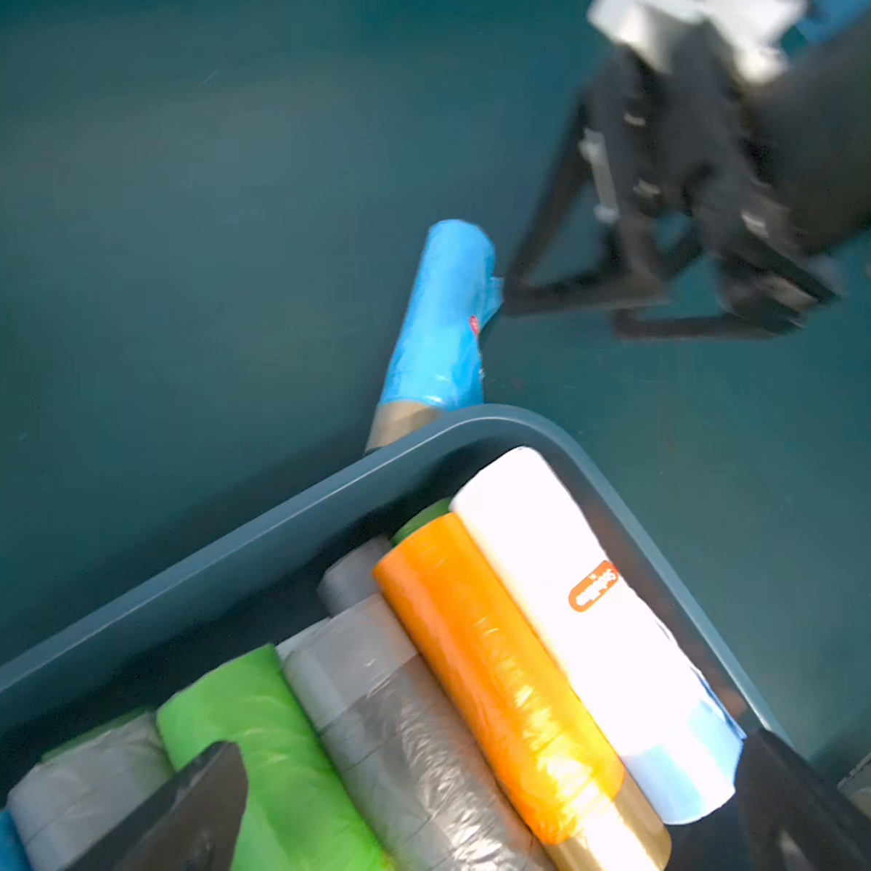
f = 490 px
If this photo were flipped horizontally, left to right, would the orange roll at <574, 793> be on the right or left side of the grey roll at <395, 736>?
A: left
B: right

A

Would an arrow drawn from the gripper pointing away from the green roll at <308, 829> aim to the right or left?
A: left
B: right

B

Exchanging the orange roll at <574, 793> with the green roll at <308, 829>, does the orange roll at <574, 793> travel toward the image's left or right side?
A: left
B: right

A

